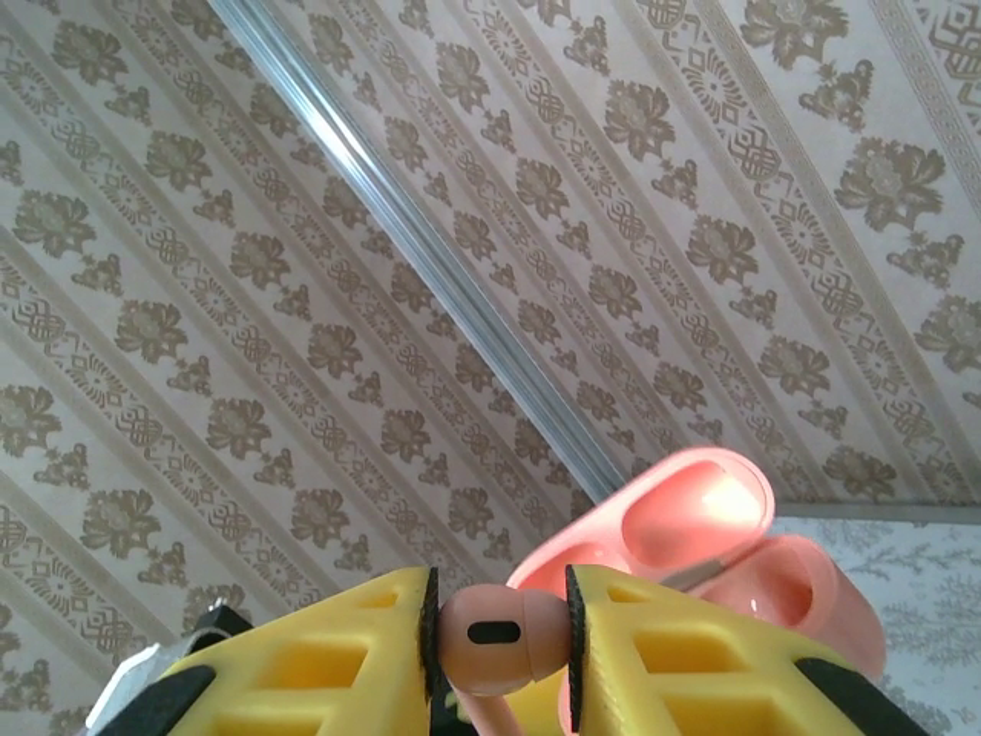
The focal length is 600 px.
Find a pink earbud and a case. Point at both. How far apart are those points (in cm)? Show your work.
Pink earbud: pixel (494, 632), depth ≈ 8.3 cm
Case: pixel (721, 545), depth ≈ 11.4 cm
Gap across the image ≈ 4.3 cm
Depth gap = 11.4 - 8.3 = 3.1 cm
Total distance = sqrt(gap across the image^2 + depth gap^2) = sqrt(4.3^2 + 3.1^2) = 5.3 cm
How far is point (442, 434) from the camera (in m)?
0.778
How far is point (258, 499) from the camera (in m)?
0.653
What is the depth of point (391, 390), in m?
0.753
